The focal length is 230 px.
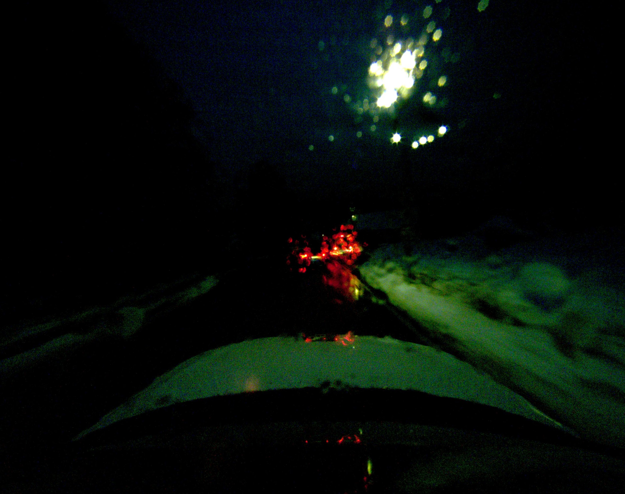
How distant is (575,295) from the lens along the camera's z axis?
4.80m

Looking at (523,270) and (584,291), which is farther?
(523,270)

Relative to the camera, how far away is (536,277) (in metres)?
6.62

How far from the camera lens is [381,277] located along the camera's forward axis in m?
8.99

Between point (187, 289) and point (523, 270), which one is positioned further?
point (187, 289)

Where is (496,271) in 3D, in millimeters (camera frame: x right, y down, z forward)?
(6201, 871, 8069)

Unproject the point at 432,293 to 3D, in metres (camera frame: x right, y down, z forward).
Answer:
(2.92, 1.18, 5.91)

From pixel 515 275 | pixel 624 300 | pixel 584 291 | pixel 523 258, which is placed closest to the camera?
pixel 624 300

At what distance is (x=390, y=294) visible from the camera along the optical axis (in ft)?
22.2

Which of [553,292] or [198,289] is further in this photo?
[198,289]

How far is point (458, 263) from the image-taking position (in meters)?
10.6

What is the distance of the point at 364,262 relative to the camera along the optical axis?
17.6 metres

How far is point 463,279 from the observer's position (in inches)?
272

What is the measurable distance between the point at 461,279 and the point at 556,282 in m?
2.06

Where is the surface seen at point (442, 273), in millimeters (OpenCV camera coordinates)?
(4536, 993, 8440)

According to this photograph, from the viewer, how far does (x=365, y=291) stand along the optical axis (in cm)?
742

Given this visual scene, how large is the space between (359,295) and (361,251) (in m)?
32.0

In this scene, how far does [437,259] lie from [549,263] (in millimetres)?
4643

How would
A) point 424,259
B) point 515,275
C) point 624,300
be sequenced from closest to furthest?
point 624,300, point 515,275, point 424,259

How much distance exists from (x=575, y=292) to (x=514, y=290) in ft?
3.97

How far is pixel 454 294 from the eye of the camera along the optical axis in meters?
5.55

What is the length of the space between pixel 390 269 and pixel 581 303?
5.94m

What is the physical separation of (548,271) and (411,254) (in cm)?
957
